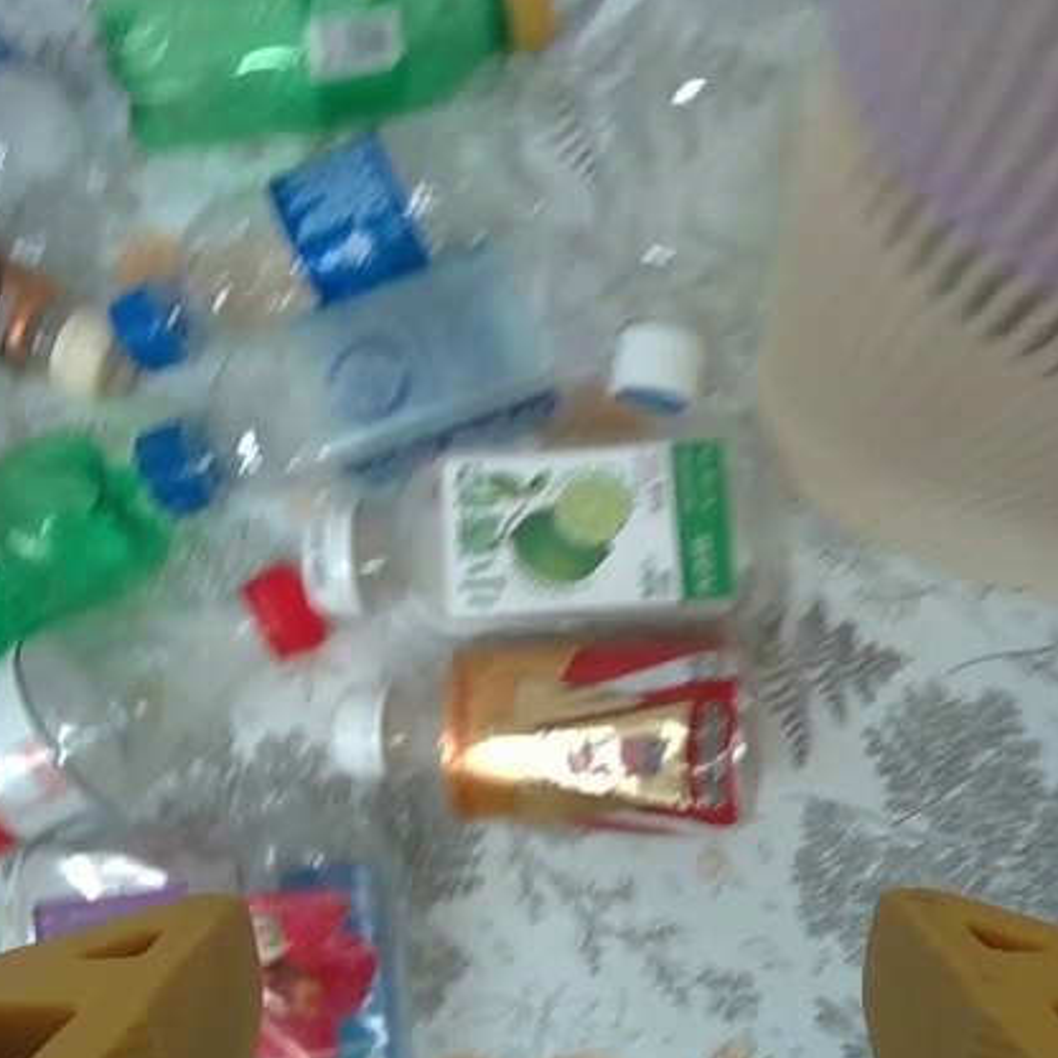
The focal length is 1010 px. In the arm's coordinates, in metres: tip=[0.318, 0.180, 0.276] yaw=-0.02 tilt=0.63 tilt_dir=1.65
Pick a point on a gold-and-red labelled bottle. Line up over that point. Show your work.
Gold-and-red labelled bottle: pixel (593, 736)
Going straight down, the gripper lands at: (611, 811)
Offset right in the picture ~ -0.004 m
Offset up in the picture ~ 0.022 m
Picture right, in the arm's axes = (cos(yaw), sin(yaw)) = (cos(-0.02), sin(-0.02)) = (1.000, -0.020)
Picture up, in the arm's axes = (-sin(yaw), cos(yaw)) = (0.020, 1.000)
Move = offset right * picture right + offset up * picture up = -0.004 * (1.000, -0.020) + 0.022 * (0.020, 1.000) = (-0.004, 0.022) m
Target = tip + move = (0.318, 0.180) + (-0.004, 0.022) = (0.314, 0.202) m
Length of the move = sqrt((-0.004)**2 + 0.022**2) = 0.022 m
Lined up before moving (within 0.02 m)? 0.022 >= 0.02, so no
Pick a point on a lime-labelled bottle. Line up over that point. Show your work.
Lime-labelled bottle: pixel (568, 537)
Going straight down, the gripper lands at: (611, 811)
Offset right in the picture ~ -0.013 m
Offset up in the picture ~ 0.086 m
Picture right, in the arm's axes = (cos(yaw), sin(yaw)) = (cos(-0.02), sin(-0.02)) = (1.000, -0.020)
Picture up, in the arm's axes = (-sin(yaw), cos(yaw)) = (0.020, 1.000)
Move = offset right * picture right + offset up * picture up = -0.013 * (1.000, -0.020) + 0.086 * (0.020, 1.000) = (-0.011, 0.086) m
Target = tip + move = (0.318, 0.180) + (-0.011, 0.086) = (0.307, 0.266) m
Length of the move = sqrt((-0.011)**2 + 0.086**2) = 0.087 m
Lined up before moving (within 0.02 m)? 0.087 >= 0.02, so no
